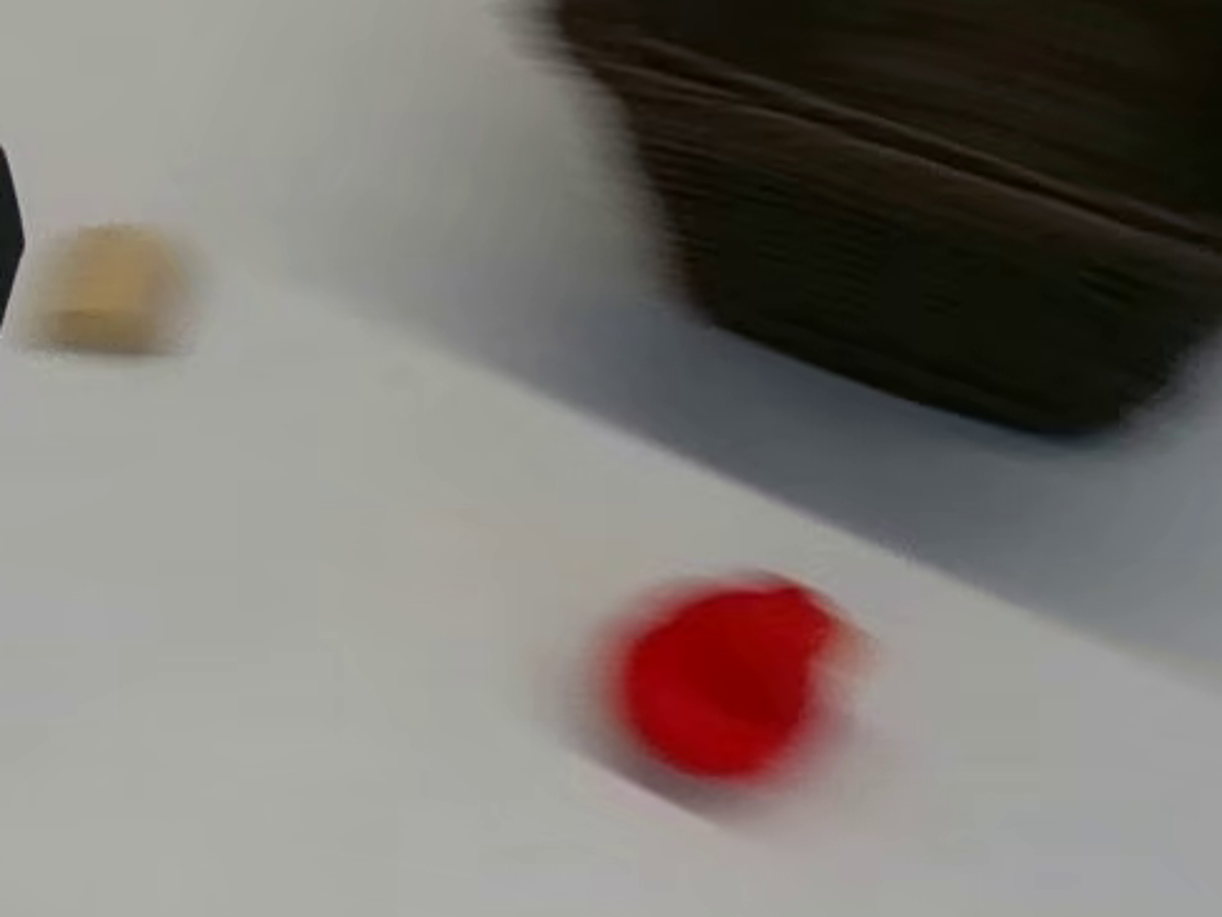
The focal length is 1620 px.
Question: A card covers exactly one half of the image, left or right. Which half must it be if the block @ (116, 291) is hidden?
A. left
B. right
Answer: A

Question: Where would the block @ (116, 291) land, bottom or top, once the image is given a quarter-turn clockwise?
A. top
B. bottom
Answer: A

